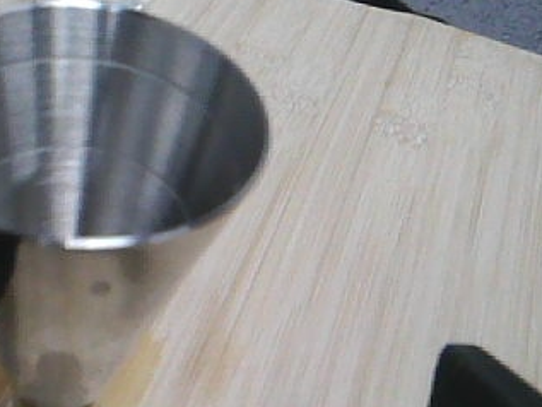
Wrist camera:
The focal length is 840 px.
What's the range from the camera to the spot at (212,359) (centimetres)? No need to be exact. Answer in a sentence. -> Relative to the camera, the spot at (212,359) sits at a depth of 22 centimetres.
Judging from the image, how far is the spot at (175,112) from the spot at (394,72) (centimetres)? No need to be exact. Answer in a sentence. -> From the spot at (175,112) to the spot at (394,72) it is 23 centimetres.
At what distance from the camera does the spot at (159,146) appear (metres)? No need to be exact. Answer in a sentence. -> In camera coordinates, the spot at (159,146) has a depth of 0.12 metres.
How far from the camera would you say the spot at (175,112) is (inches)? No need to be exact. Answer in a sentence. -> The distance from the camera to the spot at (175,112) is 5 inches.
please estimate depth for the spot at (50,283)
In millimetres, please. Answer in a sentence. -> The distance from the camera to the spot at (50,283) is 94 millimetres.
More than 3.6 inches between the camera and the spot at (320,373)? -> Yep.
